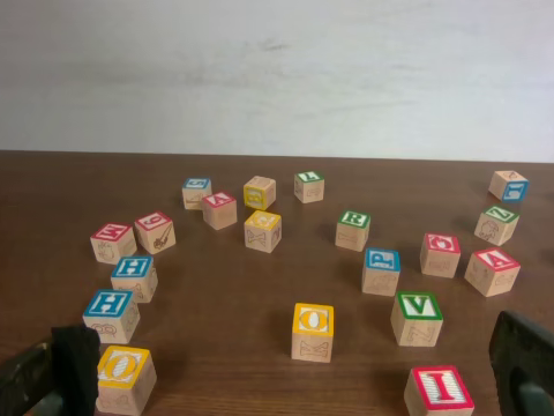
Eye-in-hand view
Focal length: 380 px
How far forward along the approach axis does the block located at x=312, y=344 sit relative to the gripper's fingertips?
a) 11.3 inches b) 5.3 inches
b) 5.3 inches
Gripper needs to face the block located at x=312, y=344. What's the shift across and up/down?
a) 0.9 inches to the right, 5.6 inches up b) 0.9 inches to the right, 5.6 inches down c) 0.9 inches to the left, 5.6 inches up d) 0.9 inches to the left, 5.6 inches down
b) 0.9 inches to the right, 5.6 inches down
